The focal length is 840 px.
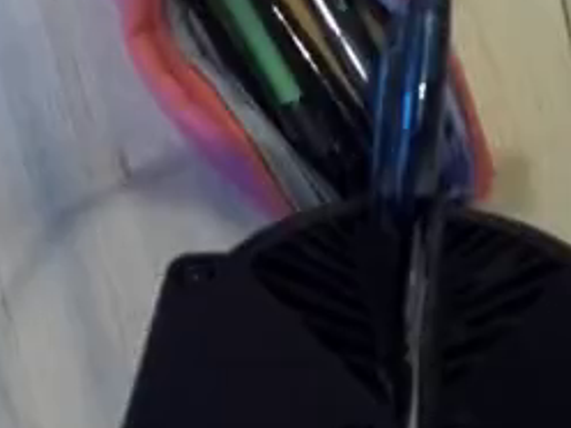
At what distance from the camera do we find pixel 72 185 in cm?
38.0

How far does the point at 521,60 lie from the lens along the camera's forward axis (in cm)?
37.9

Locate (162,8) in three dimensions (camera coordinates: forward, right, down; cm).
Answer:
(30.3, -4.3, -7.4)

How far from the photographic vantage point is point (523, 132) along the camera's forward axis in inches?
15.12

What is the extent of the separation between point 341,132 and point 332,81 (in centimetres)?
2.1

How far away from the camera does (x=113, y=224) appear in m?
0.383

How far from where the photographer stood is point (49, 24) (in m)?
0.370

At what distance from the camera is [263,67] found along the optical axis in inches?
13.59

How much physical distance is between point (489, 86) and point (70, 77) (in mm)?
186

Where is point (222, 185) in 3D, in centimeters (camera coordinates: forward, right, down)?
(38.2, -2.7, -1.3)

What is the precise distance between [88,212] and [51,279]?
33 millimetres

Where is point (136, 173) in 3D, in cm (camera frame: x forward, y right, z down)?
(38.0, -6.4, -1.8)

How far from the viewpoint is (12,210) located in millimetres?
381

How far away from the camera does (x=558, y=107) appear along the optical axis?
1.256ft

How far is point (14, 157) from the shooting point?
0.378m
